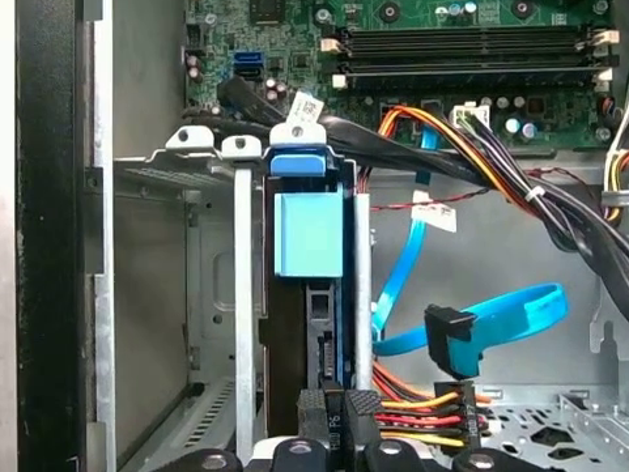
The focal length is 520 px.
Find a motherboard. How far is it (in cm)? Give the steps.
Pixel: (372, 1)
Opposite edges: (187, 23), (611, 23)
Size in pixels = 611 - 187 = 424 px
Actual size ≈ 24.2 cm
Depth = focal length × actual size / size in pixels = 520 × 24.2 / 424 = 29.7 cm
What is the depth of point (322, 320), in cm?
16.5
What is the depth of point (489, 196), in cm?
31.3
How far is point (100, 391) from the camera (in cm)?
15.4
